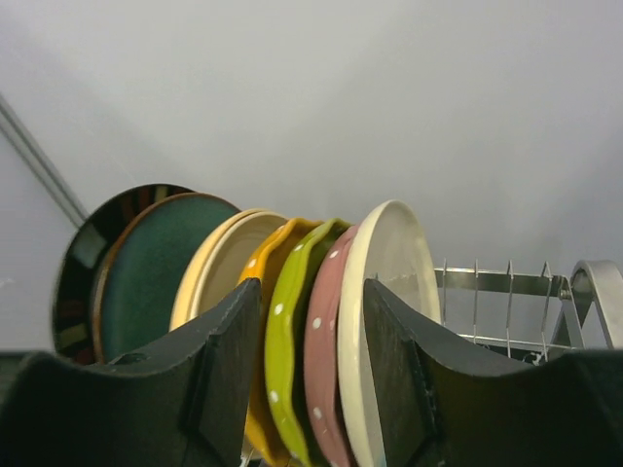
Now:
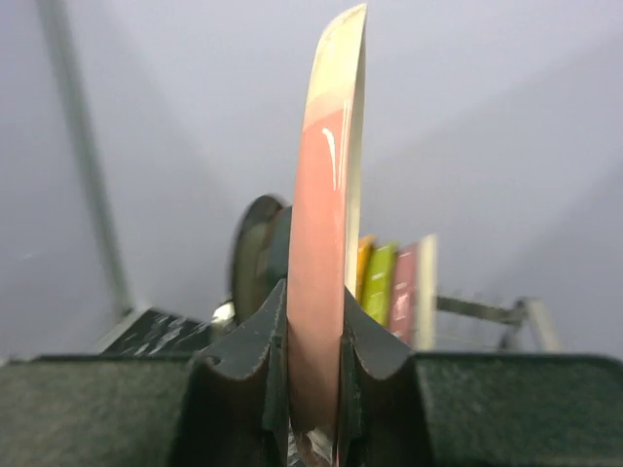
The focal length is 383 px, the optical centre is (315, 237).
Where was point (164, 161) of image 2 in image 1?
[106, 147]
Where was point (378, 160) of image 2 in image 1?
[340, 81]
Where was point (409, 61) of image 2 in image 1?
out of view
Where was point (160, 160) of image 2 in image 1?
[101, 146]
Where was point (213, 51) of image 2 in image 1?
out of view
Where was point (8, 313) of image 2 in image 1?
[2, 346]
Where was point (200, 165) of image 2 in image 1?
[141, 143]
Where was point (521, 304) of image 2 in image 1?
[582, 272]
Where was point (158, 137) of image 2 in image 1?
[86, 120]
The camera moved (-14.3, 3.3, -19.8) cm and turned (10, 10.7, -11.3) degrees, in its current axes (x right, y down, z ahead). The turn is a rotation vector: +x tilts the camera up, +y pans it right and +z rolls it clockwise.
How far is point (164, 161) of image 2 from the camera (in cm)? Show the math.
In image 1: (106, 147)
Lens distortion: small
Without the rotation = (106, 147) rotated by (-10, -10.7, 11.3) degrees = (30, 159)
Shift in x = 30 - 164 = -134 px
Pixels from centre = 30 - 315 = -285 px
Depth = (focal length * move right - pixels from centre * move ahead) / shift = (383 * (-14.3) - (-285) * (-19.8)) / (-134) = (-5476.9 - 5643) / (-134) = -11119.9 / (-134) = 83.0 cm
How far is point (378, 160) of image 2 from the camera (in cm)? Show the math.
In image 1: (340, 81)
Lens distortion: small
Without the rotation = (340, 81) rotated by (-10, -10.7, 11.3) degrees = (291, 155)
Shift in x = 291 - 378 = -87 px
Pixels from centre = 291 - 315 = -24 px
Depth = (focal length * move right - pixels from centre * move ahead) / shift = (383 * (-14.3) - (-24) * (-19.8)) / (-87) = (-5476.9 - 475.2) / (-87) = -5952.1 / (-87) = 68.4 cm
